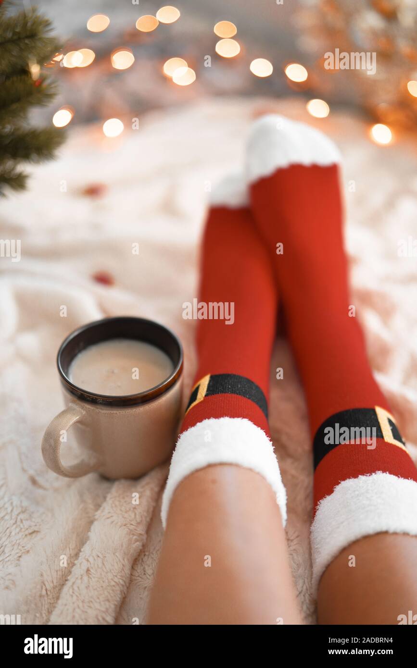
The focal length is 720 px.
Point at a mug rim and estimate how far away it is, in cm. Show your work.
Location: (124, 397)
Edges: (58, 370), (183, 362)
Apparent size = √((183 - 58)² + (370 - 362)²) = 125 px
Real size ≈ 9.4 cm
Depth = focal length · real size / apparent size = 720 · 9.4 / 125 = 54.1 cm
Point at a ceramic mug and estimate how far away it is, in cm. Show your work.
Location: (116, 417)
Edges: (95, 470), (146, 320)
Apparent size = √((146 - 95)² + (470 - 320)²) = 158 px
Real size ≈ 12.5 cm
Depth = focal length · real size / apparent size = 720 · 12.5 / 158 = 57.0 cm
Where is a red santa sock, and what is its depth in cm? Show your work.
Location: (231, 350)
Edges: (164, 524), (236, 176)
Apparent size = √((236 - 164)² + (524 - 176)²) = 355 px
Real size ≈ 33.2 cm
Depth = focal length · real size / apparent size = 720 · 33.2 / 355 = 67.3 cm
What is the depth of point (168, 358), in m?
0.600
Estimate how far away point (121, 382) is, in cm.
57.2
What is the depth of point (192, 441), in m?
0.541
